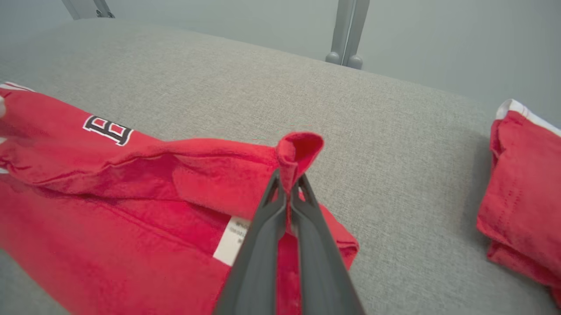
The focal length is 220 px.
camera to the spot at (449, 164) distance pls
(in cm) Digits only. 20.5
camera to the spot at (102, 24) distance pls
(in cm) Digits only. 47.3
camera to the spot at (434, 32) distance pls
(in cm) Digits only. 48.7
camera to the spot at (469, 112) distance pls
(in cm) Digits only. 26.3
camera to the spot at (197, 166) distance pls
(in cm) Digits only. 15.3
